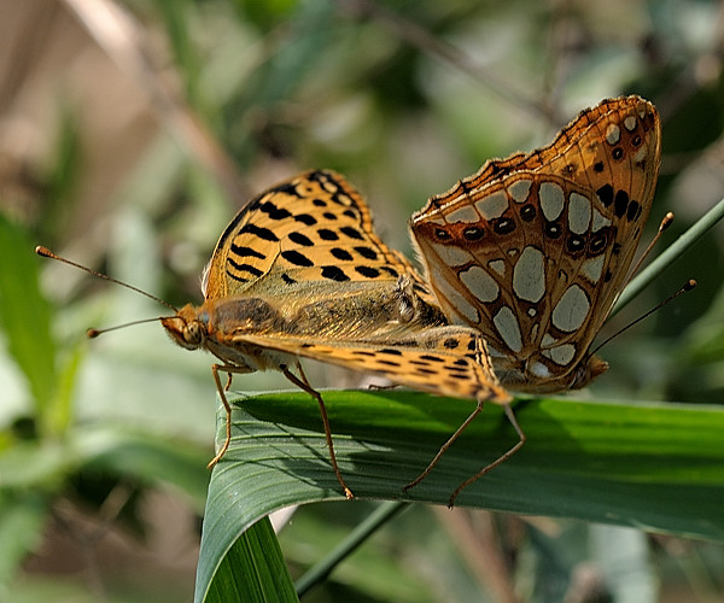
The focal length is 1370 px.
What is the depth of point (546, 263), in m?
0.09
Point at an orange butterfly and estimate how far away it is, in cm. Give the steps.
Position in the image: (325, 302)
Edges: (39, 251), (509, 396)
Apparent span = sqrt((509 - 39)^2 + (396 - 251)^2) = 492 px
True span: about 3.2 cm
Depth = focal length * true span / apparent span = 1370 * 3.2 / 492 = 8.9 cm
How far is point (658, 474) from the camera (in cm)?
7.7
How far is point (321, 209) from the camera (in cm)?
9.6
